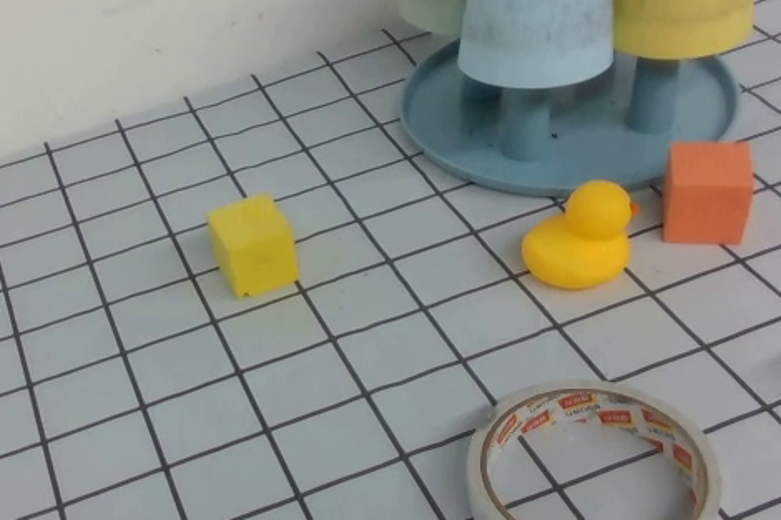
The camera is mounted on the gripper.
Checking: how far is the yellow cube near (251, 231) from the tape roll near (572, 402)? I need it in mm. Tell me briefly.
Roughly 173 mm.
